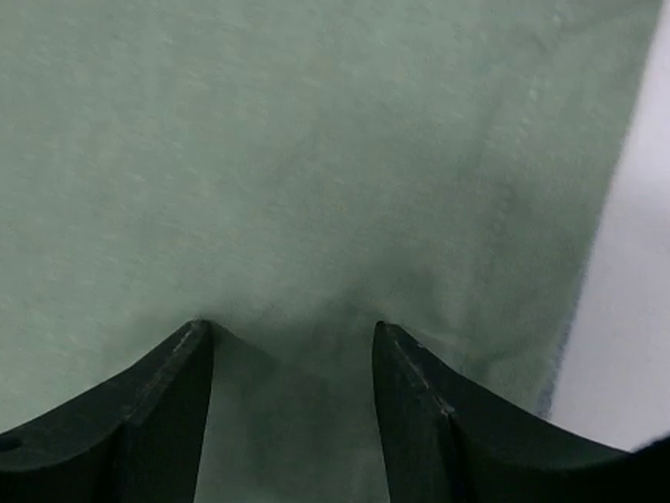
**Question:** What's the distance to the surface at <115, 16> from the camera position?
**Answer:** around 147 mm

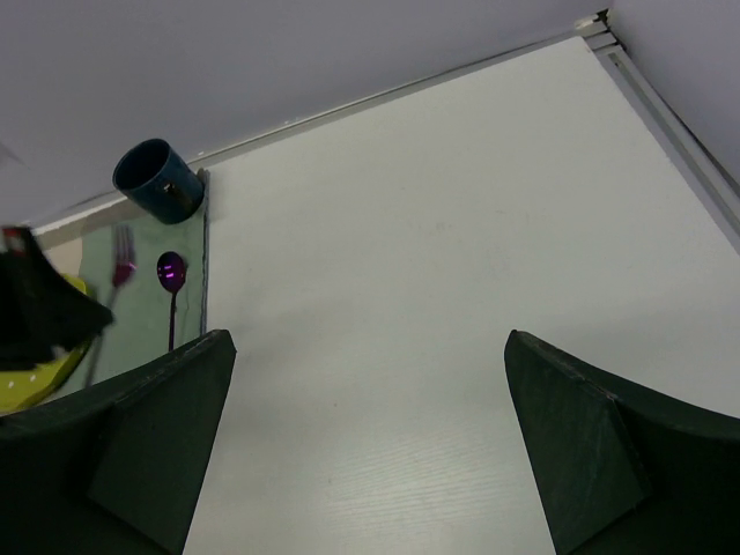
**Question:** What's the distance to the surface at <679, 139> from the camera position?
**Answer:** around 472 mm

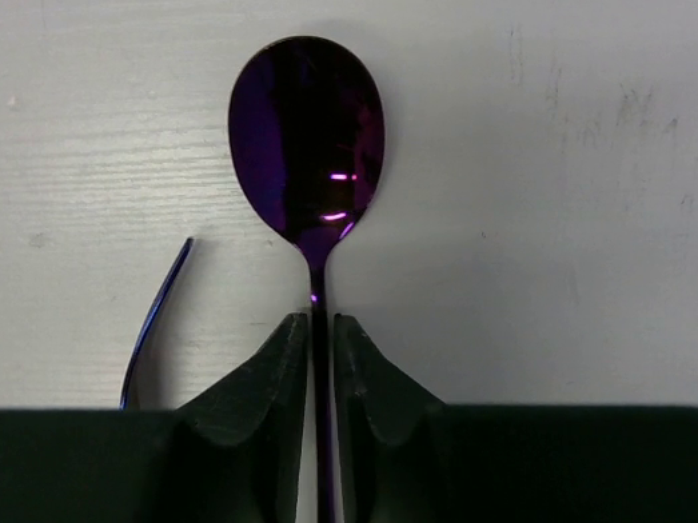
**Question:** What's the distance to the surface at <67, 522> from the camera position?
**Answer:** around 29 mm

